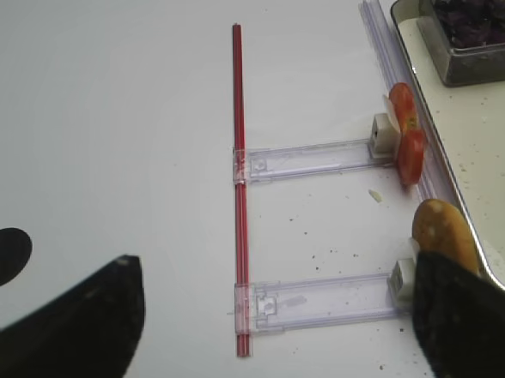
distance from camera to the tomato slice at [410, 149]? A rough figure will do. Roughly 34 cm from the viewpoint.
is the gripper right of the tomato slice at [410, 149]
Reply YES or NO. NO
